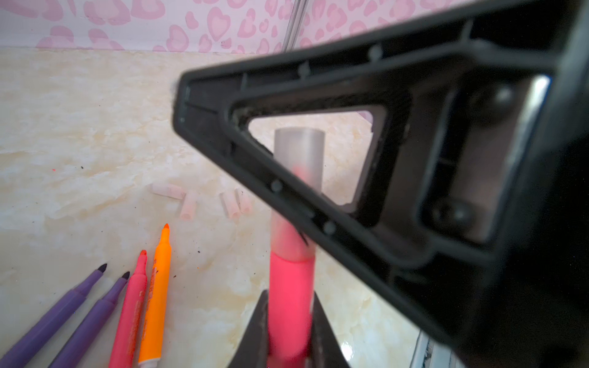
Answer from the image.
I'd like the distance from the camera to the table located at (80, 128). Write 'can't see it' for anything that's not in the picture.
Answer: 28.7 cm
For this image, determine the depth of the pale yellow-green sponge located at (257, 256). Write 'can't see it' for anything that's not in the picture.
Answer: can't see it
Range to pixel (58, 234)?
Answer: 20.5 cm
